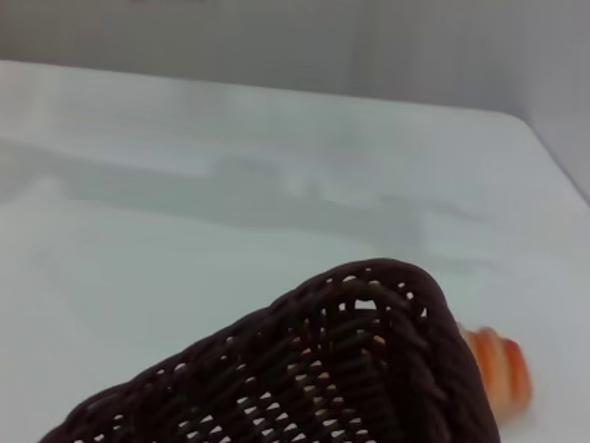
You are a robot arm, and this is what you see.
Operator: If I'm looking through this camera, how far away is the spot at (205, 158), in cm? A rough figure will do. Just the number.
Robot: 75
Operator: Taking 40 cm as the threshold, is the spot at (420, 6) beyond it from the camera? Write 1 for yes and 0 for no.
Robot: 1
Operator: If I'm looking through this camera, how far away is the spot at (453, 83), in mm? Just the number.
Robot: 1004
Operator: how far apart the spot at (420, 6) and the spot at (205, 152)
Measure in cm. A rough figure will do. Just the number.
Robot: 33
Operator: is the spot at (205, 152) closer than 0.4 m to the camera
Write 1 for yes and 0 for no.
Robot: 0
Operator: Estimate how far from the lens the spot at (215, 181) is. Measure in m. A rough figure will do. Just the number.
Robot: 0.72
